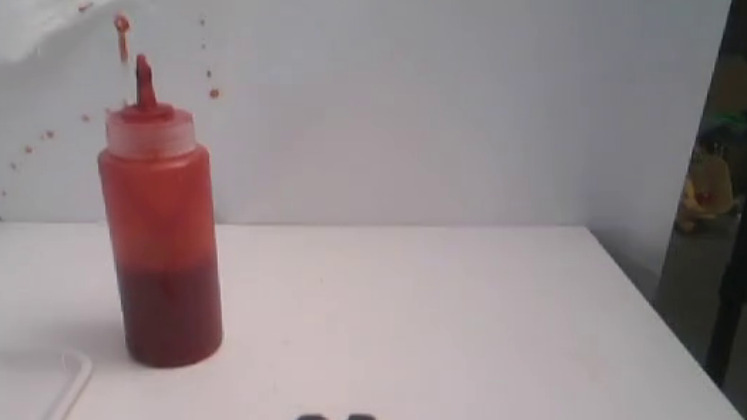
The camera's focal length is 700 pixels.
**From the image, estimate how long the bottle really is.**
208 mm.

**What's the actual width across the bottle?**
69 mm.

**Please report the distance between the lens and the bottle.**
462 mm.

